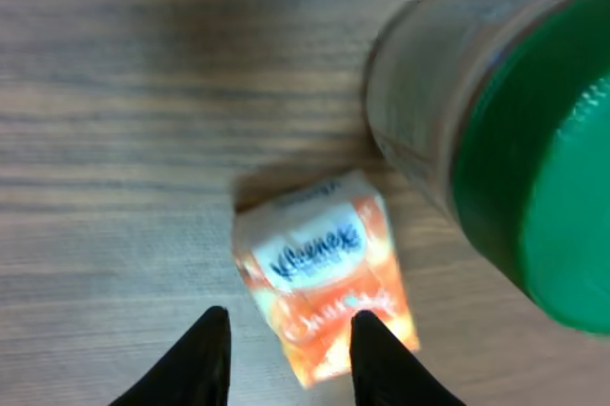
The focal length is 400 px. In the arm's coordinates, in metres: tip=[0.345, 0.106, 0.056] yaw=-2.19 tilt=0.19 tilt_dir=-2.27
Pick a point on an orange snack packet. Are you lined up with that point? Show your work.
Orange snack packet: pixel (314, 249)
Where the gripper would land: (273, 242)
Offset right in the image ≈ 0.012 m
Offset up in the image ≈ -0.001 m
Image right, in the arm's axes = (cos(yaw), sin(yaw)) = (cos(-2.19), sin(-2.19)) = (-0.580, -0.814)
Image up, in the arm's axes = (-sin(yaw), cos(yaw)) = (0.814, -0.580)
Move = offset right * image right + offset up * image up = 0.012 * (-0.580, -0.814) + (-0.001) * (0.814, -0.580) = (-0.008, -0.009) m
New position = tip + move = (0.345, 0.106) + (-0.008, -0.009) = (0.337, 0.097) m
Length of the move = sqrt((-0.008)^2 + (-0.009)^2) = 0.012 m
Lined up (within 0.02 m)? 0.012 < 0.02, so yes
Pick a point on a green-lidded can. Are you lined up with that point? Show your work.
Green-lidded can: pixel (530, 91)
Where the gripper would land: (273, 242)
Offset right in the image ≈ 0.038 m
Offset up in the image ≈ 0.058 m
Image right, in the arm's axes = (cos(yaw), sin(yaw)) = (cos(-2.19), sin(-2.19)) = (-0.580, -0.814)
Image up, in the arm's axes = (-sin(yaw), cos(yaw)) = (0.814, -0.580)
Move = offset right * image right + offset up * image up = 0.038 * (-0.580, -0.814) + 0.058 * (0.814, -0.580) = (0.025, -0.065) m
New position = tip + move = (0.345, 0.106) + (0.025, -0.065) = (0.370, 0.041) m
Length of the move = sqrt(0.025^2 + (-0.065)^2) = 0.070 m
Lined up (within 0.02 m)? 0.070 >= 0.02, so no
